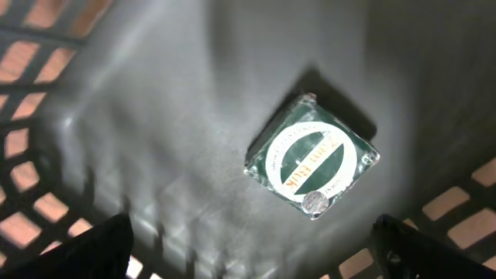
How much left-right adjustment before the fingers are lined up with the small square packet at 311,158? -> 0.039m to the right
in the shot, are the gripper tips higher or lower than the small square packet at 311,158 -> lower
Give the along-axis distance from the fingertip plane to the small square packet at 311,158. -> 0.065m
